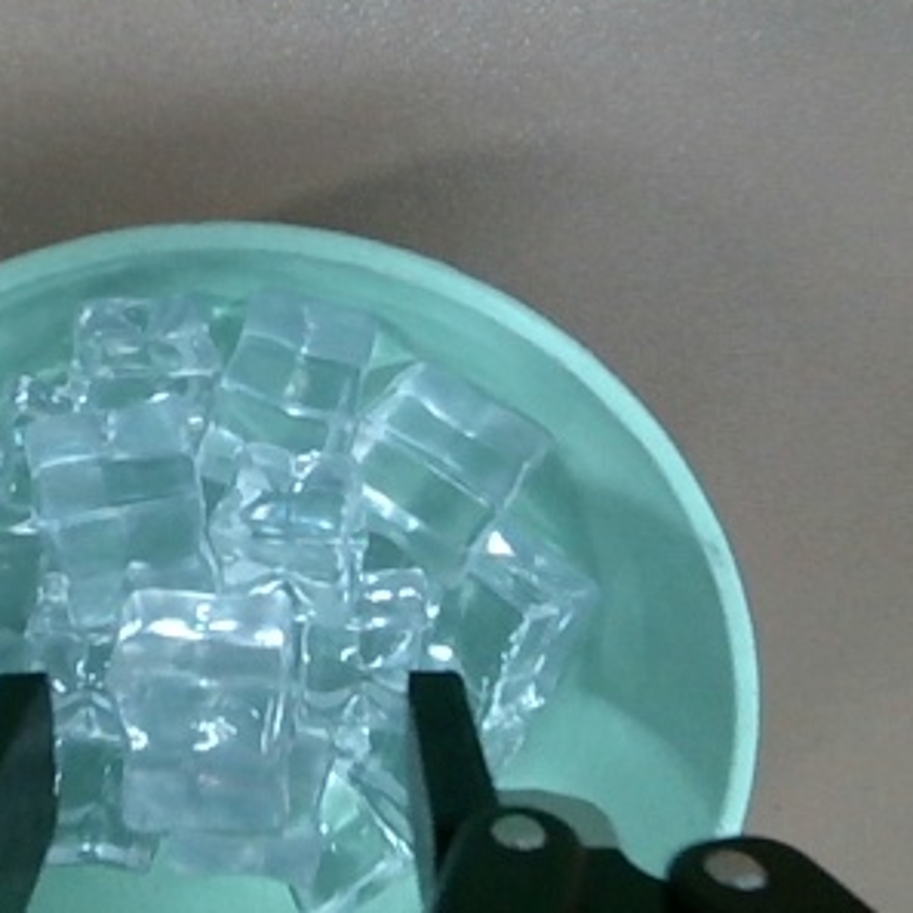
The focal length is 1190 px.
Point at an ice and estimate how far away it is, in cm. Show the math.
Pixel: (444, 453)
Endpoints: (364, 419), (496, 510)
Size in pixels = √((496 − 364)² + (510 − 419)²) = 160 px
Real size ≈ 2.3 cm
Depth = focal length × real size ÷ size in pixels = 1190 × 2.3 ÷ 160 = 17.1 cm
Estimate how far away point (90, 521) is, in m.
0.168
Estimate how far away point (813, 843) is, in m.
0.214
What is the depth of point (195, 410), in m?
0.167
